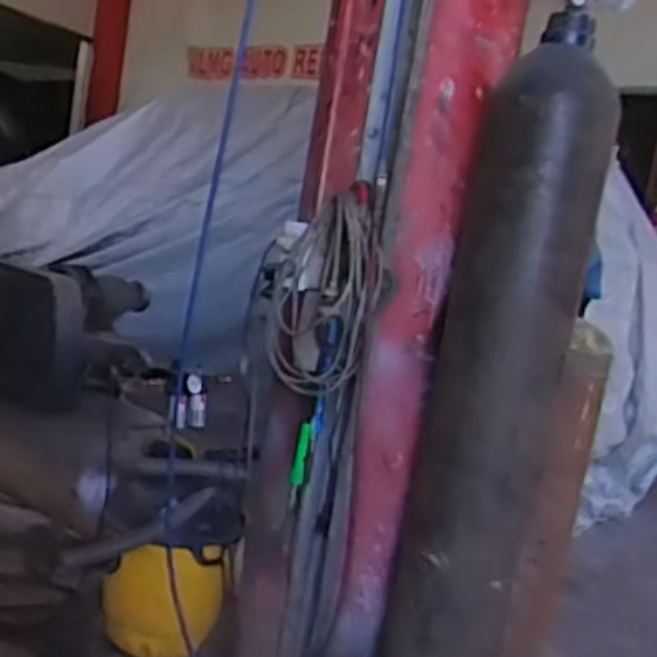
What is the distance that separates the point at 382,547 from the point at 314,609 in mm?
179

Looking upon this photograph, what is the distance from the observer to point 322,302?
163.3cm

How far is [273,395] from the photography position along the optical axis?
6.196 feet

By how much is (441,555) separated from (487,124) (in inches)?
30.55

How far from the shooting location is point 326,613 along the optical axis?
5.560 feet

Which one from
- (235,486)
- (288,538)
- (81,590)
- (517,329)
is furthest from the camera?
(81,590)

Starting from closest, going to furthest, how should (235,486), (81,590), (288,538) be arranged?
(288,538), (235,486), (81,590)

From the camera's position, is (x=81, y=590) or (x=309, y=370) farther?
(x=81, y=590)

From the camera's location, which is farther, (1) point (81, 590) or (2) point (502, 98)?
(1) point (81, 590)

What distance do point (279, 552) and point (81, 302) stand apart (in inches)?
36.89

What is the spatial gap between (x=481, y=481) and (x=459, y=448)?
69 mm

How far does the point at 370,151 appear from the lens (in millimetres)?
1698

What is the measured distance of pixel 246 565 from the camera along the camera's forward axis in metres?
1.904

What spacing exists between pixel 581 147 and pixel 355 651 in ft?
3.426

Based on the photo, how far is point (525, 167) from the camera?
159.8cm

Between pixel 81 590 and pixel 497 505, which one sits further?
pixel 81 590

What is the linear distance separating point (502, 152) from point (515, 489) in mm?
588

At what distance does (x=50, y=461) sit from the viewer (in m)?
2.528

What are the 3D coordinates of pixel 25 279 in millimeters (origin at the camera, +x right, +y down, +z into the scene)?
(-818, -132, 2460)

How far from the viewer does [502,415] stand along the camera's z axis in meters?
1.600

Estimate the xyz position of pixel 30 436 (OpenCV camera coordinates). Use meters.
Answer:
(-0.844, 0.306, 2.557)

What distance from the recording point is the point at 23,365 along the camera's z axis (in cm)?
251.0

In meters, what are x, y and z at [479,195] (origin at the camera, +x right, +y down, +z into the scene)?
(0.272, -0.239, 1.694)
